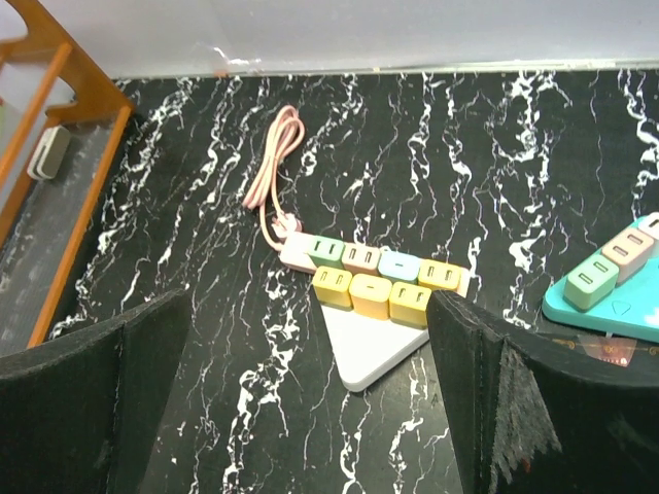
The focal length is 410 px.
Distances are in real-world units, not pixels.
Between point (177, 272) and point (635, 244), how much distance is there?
0.543m

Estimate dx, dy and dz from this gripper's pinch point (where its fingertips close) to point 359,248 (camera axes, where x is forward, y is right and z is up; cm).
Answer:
(29.2, 4.0, 1.9)

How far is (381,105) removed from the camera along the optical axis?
61.5cm

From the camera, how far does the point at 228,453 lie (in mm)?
456

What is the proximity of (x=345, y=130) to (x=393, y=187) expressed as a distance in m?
0.132

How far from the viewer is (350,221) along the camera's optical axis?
544 mm

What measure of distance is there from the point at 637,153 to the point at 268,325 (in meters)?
0.499

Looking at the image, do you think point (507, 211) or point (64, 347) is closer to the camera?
point (64, 347)

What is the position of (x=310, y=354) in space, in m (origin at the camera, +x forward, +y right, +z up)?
(0.481, -0.024, -0.123)

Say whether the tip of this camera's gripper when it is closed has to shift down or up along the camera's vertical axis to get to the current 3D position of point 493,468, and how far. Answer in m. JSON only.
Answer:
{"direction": "down", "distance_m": 0.034}

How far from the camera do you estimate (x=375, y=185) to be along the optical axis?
558 millimetres

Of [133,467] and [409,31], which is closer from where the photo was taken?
[133,467]

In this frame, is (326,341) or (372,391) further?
(326,341)

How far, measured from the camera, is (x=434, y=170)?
1.788 feet

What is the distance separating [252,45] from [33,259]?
0.507 m

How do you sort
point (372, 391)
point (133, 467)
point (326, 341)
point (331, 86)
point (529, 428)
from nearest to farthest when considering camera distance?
point (529, 428), point (133, 467), point (372, 391), point (326, 341), point (331, 86)

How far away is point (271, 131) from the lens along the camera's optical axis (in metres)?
0.623

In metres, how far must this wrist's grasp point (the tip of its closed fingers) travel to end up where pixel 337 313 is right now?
0.308

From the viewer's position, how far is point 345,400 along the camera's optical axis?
449mm

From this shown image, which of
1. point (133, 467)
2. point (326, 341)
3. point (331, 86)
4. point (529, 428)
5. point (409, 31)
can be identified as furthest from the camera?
point (331, 86)

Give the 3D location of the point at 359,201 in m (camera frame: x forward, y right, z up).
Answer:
(0.553, 0.040, 0.068)

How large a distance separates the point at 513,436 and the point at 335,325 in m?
0.366

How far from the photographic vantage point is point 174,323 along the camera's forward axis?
135 mm

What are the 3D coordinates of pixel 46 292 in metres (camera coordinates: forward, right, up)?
(0.606, -0.428, -0.063)

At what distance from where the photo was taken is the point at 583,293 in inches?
14.34

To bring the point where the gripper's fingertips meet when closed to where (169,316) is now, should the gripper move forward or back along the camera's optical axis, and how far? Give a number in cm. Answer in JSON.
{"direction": "back", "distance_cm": 1.9}
